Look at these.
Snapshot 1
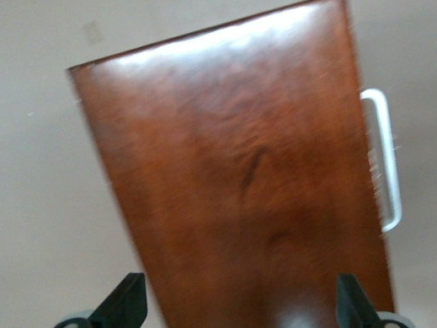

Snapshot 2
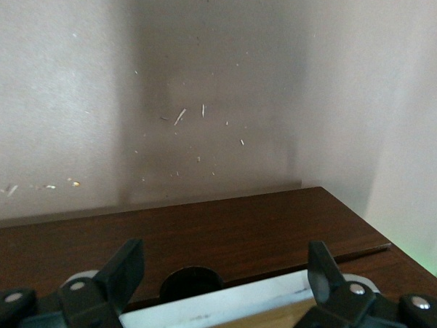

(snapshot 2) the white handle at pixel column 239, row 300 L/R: Right.
